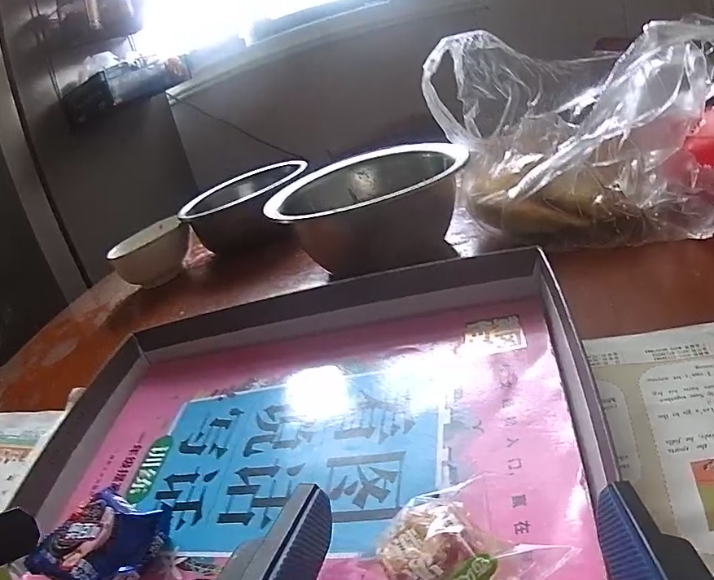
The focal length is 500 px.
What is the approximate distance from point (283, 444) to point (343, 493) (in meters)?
0.05

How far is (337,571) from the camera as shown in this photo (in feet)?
0.54

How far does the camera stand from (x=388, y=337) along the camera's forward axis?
29.5cm

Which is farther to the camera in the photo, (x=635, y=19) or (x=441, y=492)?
(x=635, y=19)

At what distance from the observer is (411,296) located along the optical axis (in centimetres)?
30.3

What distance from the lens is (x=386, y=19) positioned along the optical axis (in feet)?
3.87

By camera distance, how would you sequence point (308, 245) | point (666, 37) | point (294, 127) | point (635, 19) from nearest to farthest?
point (666, 37), point (308, 245), point (635, 19), point (294, 127)

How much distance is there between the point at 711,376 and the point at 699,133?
0.23m

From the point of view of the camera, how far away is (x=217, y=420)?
27.5cm

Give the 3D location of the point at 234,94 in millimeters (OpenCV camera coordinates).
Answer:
(-369, -559, 1335)

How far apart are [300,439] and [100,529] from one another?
0.11m

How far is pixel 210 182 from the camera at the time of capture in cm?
146.2

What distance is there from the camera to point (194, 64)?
131.5 cm

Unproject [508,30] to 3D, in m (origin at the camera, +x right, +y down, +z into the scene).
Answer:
(0.347, -0.684, 1.127)

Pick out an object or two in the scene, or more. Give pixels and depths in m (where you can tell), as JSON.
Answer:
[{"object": "plastic bag", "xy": [586, 141], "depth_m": 0.253}, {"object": "clear-wrapped snack", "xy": [444, 560]}]

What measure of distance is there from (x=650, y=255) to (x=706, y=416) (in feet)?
0.54

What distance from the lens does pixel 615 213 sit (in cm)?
32.1

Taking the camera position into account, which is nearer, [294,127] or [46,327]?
[46,327]
